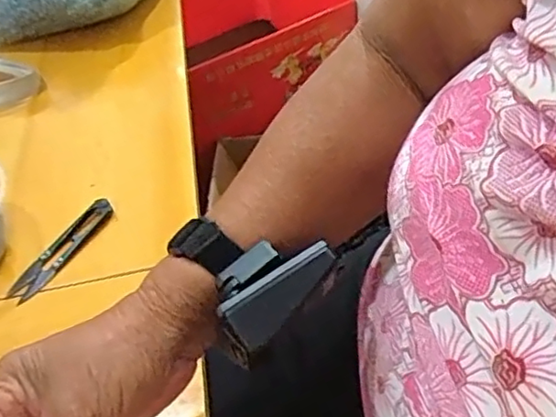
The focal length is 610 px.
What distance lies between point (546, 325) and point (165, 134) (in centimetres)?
58.8

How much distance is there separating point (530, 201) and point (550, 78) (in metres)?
0.043

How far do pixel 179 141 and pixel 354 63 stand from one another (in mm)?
436

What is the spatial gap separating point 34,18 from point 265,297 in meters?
0.517

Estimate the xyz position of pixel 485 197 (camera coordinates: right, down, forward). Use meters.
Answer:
(0.071, -0.004, 0.208)

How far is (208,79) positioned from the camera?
902mm

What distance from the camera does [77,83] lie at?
2.121 ft

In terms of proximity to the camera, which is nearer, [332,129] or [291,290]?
[291,290]

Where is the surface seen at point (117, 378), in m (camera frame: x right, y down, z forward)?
(-0.075, 0.079, 0.288)

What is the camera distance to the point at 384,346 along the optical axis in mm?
336

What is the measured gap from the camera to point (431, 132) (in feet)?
0.818

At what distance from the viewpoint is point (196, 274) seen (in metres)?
0.310

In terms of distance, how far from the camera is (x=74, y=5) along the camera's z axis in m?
0.649

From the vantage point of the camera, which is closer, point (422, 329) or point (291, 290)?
point (422, 329)

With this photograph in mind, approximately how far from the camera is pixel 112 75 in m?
0.661

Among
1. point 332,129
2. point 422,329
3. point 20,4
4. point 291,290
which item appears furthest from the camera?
point 20,4

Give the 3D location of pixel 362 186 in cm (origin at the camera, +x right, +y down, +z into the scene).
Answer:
(4.7, -1.3, 33.7)

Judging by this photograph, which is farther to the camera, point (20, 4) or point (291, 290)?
point (20, 4)

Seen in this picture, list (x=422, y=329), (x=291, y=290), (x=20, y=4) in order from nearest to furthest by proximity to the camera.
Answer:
(x=422, y=329)
(x=291, y=290)
(x=20, y=4)

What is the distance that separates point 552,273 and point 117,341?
197 mm

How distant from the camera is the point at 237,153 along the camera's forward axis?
3.195ft

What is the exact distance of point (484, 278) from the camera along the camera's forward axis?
0.219 metres

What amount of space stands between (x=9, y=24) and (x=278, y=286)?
528 mm
